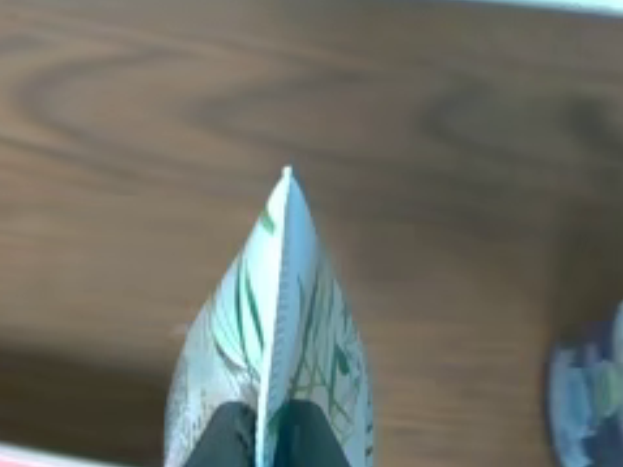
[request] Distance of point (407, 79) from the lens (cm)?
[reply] Roughly 51.4 cm.
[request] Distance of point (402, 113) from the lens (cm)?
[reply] Roughly 50.6 cm.
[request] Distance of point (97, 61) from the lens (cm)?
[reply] Roughly 50.0 cm.
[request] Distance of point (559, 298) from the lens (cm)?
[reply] Roughly 47.7 cm.
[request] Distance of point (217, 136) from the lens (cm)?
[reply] Roughly 49.1 cm.
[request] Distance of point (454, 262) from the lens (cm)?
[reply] Roughly 47.9 cm.
